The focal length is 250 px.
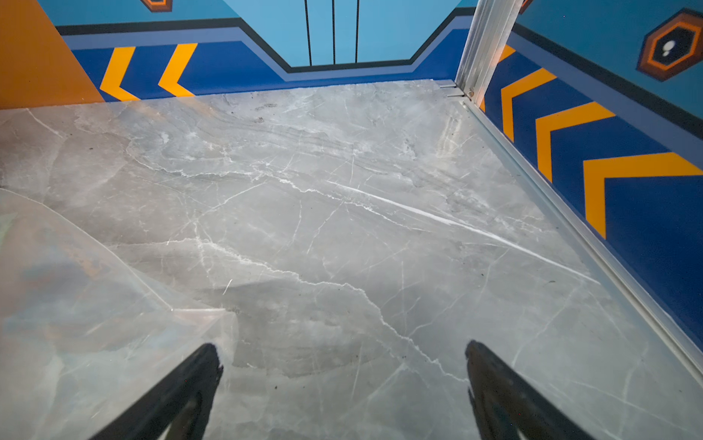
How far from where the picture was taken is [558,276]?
202 mm

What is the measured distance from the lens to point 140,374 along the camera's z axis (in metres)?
0.149

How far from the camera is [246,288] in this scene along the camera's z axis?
184 millimetres

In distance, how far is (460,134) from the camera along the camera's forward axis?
31.4 centimetres

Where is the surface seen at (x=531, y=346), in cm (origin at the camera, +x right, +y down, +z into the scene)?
(11.6, 7.6, 17.0)

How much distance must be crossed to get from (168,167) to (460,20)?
1.468 feet

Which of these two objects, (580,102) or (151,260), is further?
(580,102)

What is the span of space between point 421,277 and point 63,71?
53.8cm

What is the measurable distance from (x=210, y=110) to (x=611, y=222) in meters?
0.485

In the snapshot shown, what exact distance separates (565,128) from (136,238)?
0.461 m

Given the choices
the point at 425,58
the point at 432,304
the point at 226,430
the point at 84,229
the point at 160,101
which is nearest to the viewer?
the point at 226,430

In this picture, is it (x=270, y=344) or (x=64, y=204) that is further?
(x=64, y=204)

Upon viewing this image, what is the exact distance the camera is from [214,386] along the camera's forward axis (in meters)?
0.094

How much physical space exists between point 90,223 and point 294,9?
0.337 m

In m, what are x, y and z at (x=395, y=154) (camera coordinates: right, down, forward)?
(0.049, -0.070, 0.287)

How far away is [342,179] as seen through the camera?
25.8cm

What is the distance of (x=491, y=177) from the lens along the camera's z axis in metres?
0.268

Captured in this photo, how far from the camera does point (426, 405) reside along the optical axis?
14.8 centimetres

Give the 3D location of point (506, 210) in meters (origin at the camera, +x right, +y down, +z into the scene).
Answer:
(0.143, -0.009, 0.240)

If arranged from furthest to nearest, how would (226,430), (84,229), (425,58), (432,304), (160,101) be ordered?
1. (425,58)
2. (160,101)
3. (84,229)
4. (432,304)
5. (226,430)

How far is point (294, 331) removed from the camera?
0.168 meters

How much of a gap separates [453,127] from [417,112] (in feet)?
0.172
